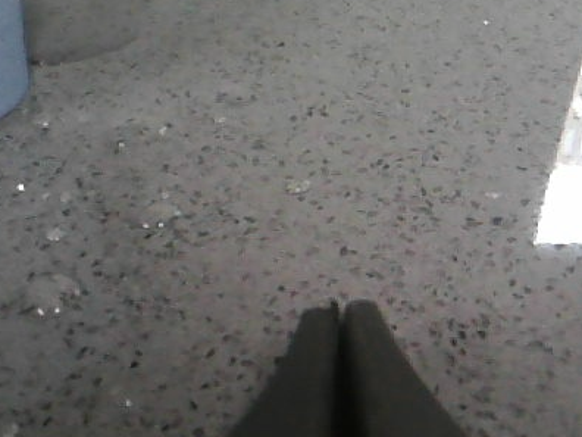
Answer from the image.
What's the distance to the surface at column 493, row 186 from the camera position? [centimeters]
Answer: 21 centimeters.
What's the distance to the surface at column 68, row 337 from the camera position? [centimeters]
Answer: 16 centimeters.
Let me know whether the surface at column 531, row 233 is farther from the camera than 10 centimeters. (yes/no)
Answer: Yes.
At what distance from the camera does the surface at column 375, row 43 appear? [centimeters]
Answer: 27 centimeters.
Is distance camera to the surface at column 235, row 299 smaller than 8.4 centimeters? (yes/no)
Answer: No.
